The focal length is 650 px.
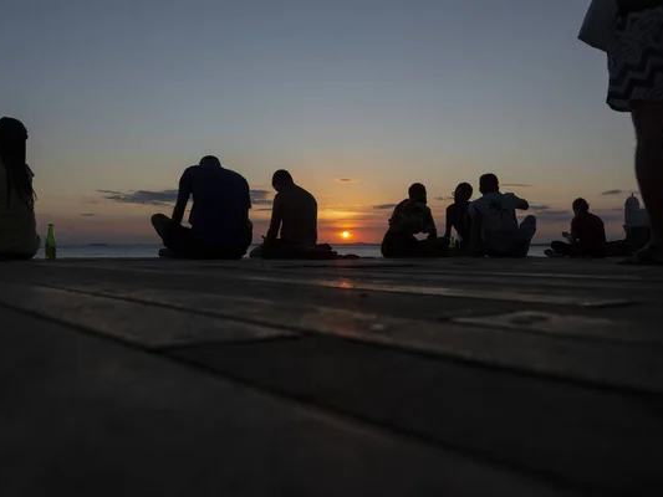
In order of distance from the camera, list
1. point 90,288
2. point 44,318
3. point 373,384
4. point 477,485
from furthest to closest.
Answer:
1. point 90,288
2. point 44,318
3. point 373,384
4. point 477,485

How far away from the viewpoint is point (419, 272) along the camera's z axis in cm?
313

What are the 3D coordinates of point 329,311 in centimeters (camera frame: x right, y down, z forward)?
(-1, 13, 134)

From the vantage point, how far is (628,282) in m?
2.22

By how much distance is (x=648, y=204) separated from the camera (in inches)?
139

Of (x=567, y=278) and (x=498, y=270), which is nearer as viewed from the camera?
(x=567, y=278)

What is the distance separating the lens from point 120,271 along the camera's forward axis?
354 centimetres

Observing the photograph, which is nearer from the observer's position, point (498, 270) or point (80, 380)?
point (80, 380)

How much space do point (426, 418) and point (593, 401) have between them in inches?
6.7

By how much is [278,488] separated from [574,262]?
462 cm

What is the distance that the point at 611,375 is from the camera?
0.69 metres

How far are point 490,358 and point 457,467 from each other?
1.21ft

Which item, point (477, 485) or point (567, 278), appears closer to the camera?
point (477, 485)

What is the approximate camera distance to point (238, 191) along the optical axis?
23.1 feet

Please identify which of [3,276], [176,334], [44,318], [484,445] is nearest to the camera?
[484,445]

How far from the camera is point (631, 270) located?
121 inches

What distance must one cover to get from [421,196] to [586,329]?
290 inches

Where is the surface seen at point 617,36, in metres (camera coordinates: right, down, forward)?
(1.60, -1.19, 3.61)

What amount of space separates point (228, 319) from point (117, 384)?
1.64ft

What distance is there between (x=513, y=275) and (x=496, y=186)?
219 inches

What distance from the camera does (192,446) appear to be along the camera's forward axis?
474mm

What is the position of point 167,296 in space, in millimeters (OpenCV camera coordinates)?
(-436, 127, 1723)

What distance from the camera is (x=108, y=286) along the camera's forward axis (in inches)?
86.1
